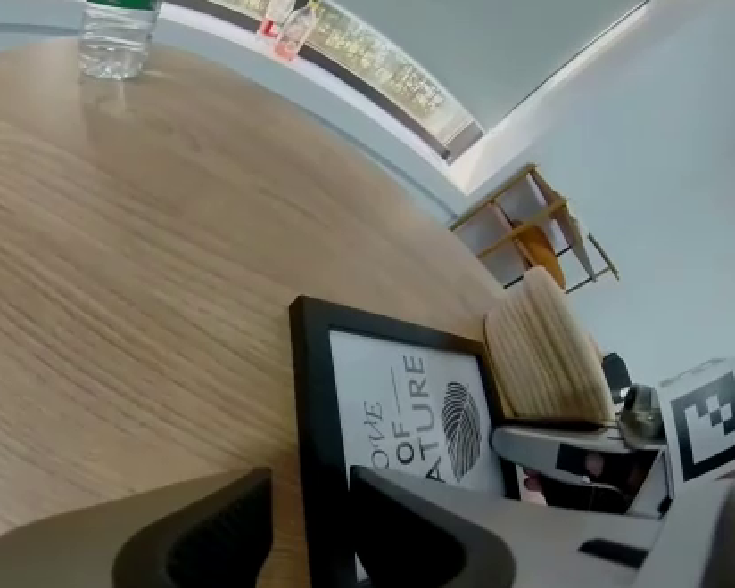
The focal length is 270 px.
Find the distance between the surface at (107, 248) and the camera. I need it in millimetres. Roughly 89 millimetres
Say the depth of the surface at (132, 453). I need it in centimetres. Roughly 6.0 centimetres
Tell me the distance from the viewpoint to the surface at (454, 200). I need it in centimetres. Roughly 130.4 centimetres
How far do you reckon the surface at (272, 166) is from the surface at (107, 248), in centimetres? Roughly 14.5 centimetres
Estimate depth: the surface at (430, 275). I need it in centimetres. Roughly 28.2 centimetres
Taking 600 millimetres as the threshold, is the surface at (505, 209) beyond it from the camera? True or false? True
